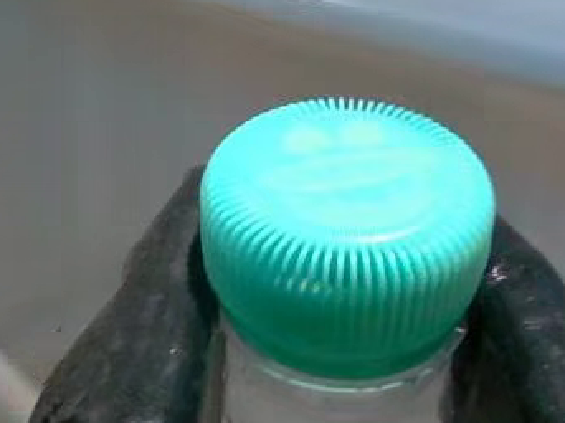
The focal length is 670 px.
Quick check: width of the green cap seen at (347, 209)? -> Around 3.0cm across.
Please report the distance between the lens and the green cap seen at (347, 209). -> Depth: 6.6cm.
